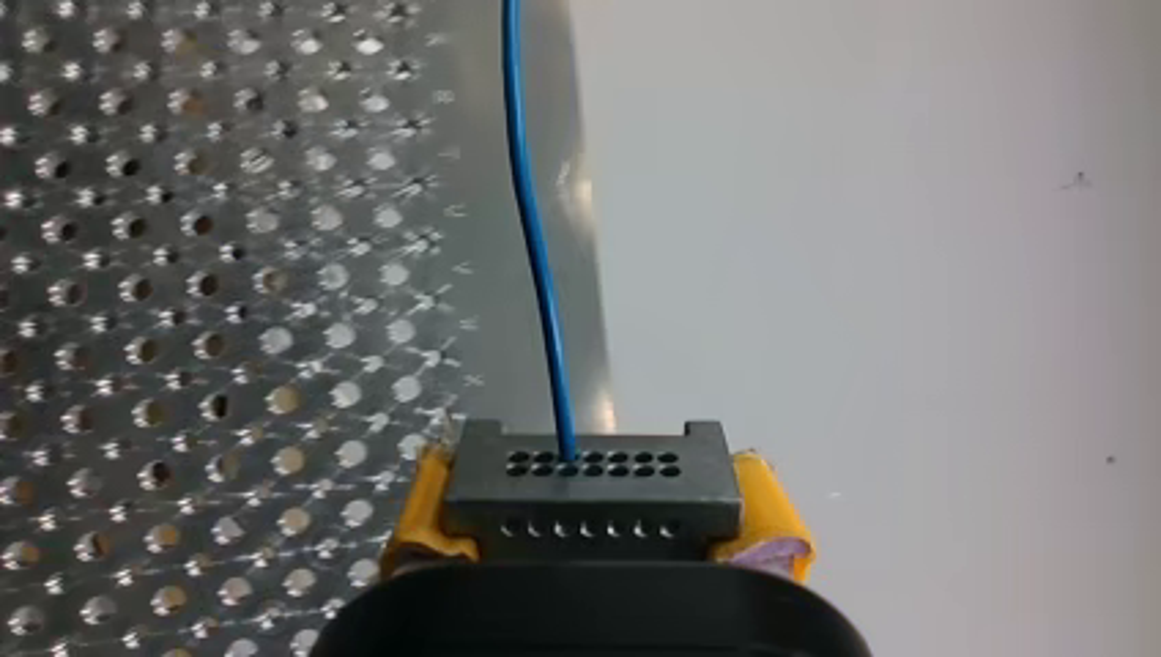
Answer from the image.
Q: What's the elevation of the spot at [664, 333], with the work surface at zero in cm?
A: 0.0
